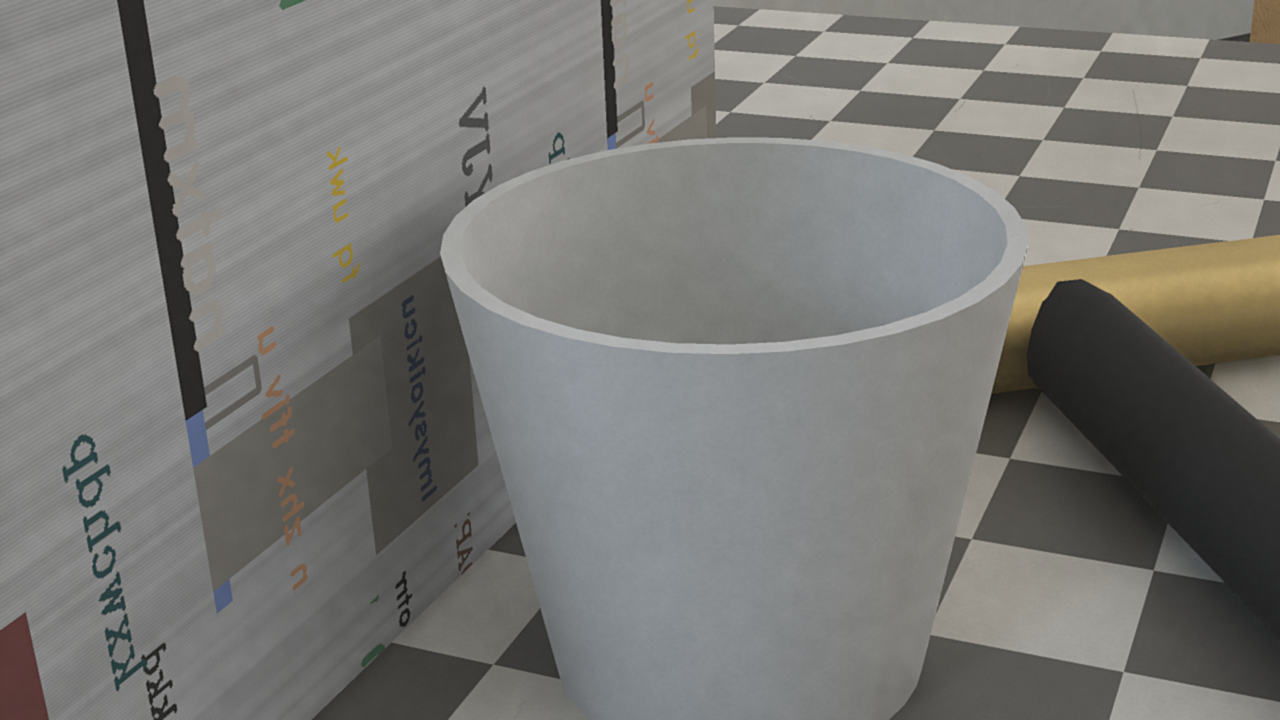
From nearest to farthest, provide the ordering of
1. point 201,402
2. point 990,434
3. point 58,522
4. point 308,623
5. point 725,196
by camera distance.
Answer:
1. point 58,522
2. point 201,402
3. point 308,623
4. point 725,196
5. point 990,434

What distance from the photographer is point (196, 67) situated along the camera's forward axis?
9.62 inches

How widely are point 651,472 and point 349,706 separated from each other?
8.1cm

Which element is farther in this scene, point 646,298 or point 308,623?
point 646,298

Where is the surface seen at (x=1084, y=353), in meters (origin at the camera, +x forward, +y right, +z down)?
(0.361, 0.088, -0.001)

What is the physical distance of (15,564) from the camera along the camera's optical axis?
0.228 m

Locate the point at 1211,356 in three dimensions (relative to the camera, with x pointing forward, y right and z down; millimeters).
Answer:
(394, 124, -1)

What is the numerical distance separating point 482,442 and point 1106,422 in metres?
0.119

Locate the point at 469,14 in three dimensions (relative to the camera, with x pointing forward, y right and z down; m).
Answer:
(0.306, -0.029, -0.058)

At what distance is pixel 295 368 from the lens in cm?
27.6

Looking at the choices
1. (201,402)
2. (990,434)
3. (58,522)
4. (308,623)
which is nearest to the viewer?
(58,522)

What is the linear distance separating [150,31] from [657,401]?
0.269ft

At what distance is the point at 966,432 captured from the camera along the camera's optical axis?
26.7 cm

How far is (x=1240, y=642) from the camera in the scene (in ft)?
1.006

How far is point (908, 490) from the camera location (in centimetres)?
26.0

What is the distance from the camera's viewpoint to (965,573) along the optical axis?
1.081 ft

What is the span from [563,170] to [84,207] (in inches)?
3.81

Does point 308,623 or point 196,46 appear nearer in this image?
point 196,46

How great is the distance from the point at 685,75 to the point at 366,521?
0.447 feet

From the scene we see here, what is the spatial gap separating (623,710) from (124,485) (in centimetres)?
8.7

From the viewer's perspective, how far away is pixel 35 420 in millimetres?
227

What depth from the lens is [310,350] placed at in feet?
0.915
